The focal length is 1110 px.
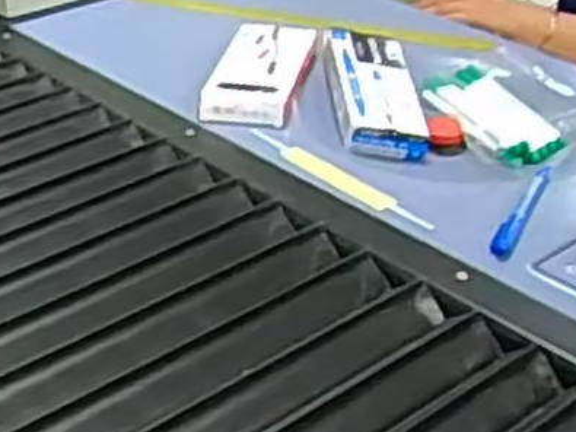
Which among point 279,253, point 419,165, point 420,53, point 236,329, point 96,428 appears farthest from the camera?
point 420,53

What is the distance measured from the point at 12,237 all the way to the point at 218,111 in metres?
0.23

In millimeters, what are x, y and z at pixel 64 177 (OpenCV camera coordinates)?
(-174, -30, 858)

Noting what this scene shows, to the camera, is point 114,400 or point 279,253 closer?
point 114,400

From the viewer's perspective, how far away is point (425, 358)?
694mm

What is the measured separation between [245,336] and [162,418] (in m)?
0.09

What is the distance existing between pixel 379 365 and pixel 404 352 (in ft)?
0.07

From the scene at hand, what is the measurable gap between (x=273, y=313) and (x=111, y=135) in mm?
275

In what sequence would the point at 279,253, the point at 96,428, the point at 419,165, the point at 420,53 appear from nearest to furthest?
the point at 96,428, the point at 279,253, the point at 419,165, the point at 420,53

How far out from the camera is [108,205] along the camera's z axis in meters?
0.81

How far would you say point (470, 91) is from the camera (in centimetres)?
103.0

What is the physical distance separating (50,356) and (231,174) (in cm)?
25.4

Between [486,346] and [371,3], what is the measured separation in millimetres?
653

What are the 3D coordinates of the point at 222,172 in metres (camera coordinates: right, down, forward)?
(-0.051, -0.033, 0.861)

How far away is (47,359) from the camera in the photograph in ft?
2.13

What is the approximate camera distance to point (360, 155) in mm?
956

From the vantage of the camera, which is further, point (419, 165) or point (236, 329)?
point (419, 165)

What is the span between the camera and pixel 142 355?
0.67m

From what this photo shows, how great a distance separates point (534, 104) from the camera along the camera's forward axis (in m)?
0.99

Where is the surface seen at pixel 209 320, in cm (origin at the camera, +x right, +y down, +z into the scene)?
(-5.0, 6.6, 70.4)

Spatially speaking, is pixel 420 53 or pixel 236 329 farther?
pixel 420 53

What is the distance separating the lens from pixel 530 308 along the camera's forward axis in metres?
0.72

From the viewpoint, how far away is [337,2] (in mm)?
1278
